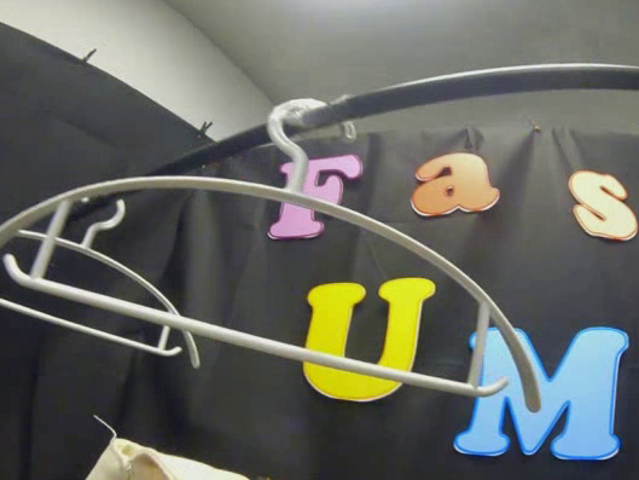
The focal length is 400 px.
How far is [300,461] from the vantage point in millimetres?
683

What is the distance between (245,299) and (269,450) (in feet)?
1.507

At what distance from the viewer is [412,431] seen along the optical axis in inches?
25.82

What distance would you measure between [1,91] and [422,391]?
1.368m

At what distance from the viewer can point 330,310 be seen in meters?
0.911

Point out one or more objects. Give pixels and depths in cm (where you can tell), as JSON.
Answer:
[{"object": "metal rail", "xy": [505, 85], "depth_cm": 19.0}, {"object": "white hanger", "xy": [251, 260]}]

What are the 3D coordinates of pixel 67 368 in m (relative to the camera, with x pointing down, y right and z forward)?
(0.338, -0.624, 0.758)

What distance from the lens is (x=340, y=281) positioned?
3.099 ft

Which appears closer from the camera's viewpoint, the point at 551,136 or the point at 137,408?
the point at 137,408

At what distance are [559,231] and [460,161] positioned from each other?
35.0cm

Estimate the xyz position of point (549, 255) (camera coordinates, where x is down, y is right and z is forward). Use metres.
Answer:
(0.010, 0.524, 0.775)

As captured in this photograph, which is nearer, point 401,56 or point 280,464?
point 280,464

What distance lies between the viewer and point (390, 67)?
2.385 metres

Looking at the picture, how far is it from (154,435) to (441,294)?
0.812 m

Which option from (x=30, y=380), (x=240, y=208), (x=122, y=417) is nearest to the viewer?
(x=30, y=380)

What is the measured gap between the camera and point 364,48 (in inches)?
89.96

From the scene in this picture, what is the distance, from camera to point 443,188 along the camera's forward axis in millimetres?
988

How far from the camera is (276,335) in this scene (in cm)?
91.4
